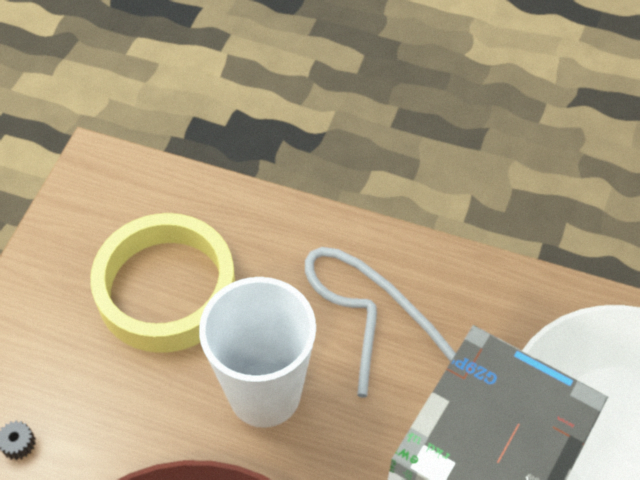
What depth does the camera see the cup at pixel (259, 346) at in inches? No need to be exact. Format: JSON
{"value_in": 26}

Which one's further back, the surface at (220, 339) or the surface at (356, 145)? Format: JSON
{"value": "surface at (356, 145)"}

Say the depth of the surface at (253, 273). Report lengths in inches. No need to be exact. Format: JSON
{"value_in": 28}

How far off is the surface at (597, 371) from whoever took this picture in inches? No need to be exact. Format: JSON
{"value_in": 26}

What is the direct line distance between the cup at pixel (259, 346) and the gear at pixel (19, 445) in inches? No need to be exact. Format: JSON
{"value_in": 6}

